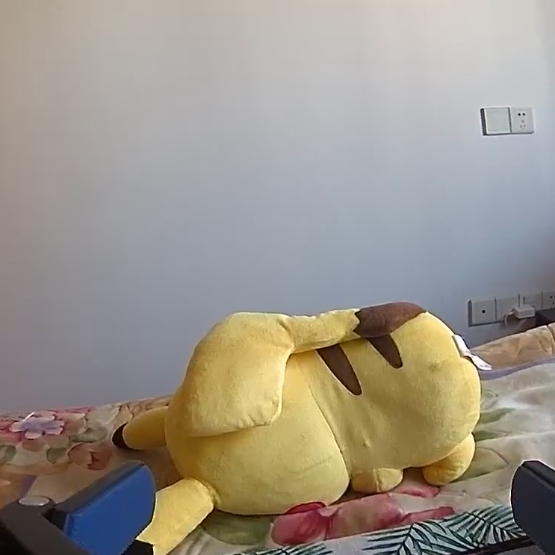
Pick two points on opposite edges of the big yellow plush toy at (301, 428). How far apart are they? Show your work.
Actual size ≈ 21.7 cm
Endpoints: (272, 314), (320, 501)
Size in the image = sqrt((320 - 272)^2 + (501 - 314)^2) = 193 px
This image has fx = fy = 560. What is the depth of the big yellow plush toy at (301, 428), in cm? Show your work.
Depth = focal length * actual size / size in the image = 560 * 21.7 / 193 = 63.0 cm
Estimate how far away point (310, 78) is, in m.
1.404
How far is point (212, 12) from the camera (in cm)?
130.7
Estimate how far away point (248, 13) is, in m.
1.322
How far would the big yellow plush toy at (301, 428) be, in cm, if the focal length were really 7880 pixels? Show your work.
Depth = focal length * actual size / size in the image = 7880 * 21.7 / 193 = 886.0 cm
